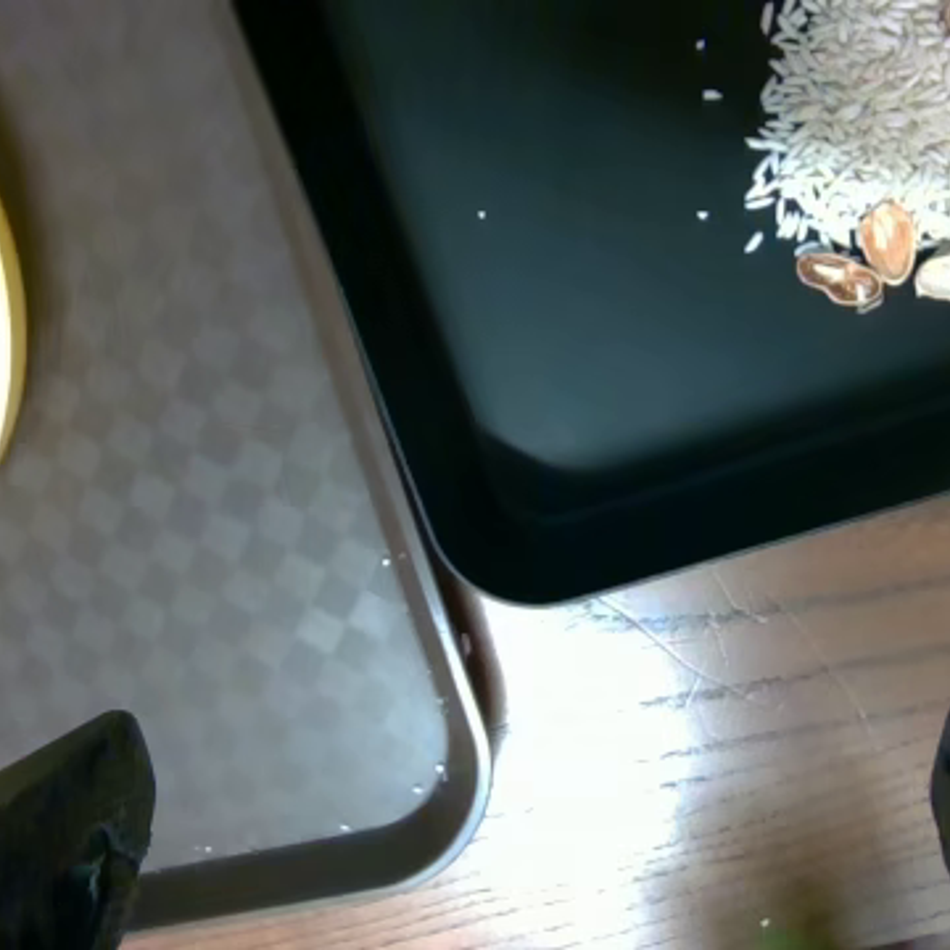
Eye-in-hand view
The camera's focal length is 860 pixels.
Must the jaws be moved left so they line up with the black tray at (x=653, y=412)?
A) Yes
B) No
B) No
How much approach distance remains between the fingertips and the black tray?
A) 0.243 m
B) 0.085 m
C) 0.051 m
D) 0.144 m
D) 0.144 m
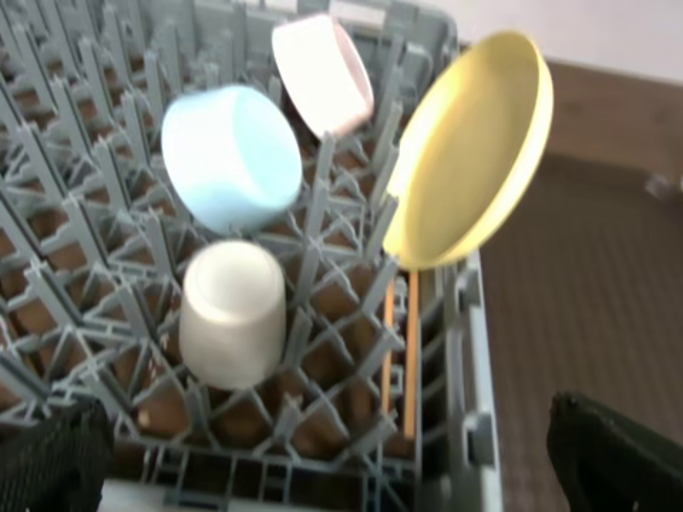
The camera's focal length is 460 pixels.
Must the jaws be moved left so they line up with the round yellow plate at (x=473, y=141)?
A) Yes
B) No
B) No
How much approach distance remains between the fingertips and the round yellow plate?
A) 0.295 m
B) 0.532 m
A) 0.295 m
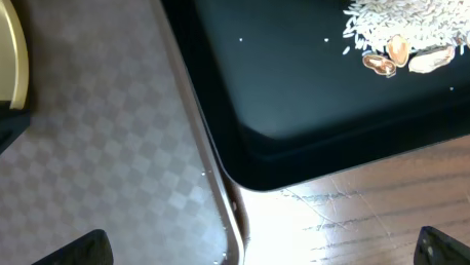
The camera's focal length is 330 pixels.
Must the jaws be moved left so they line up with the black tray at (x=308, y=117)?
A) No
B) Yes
A) No
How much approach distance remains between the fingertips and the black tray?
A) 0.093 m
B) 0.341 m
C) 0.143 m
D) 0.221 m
C) 0.143 m
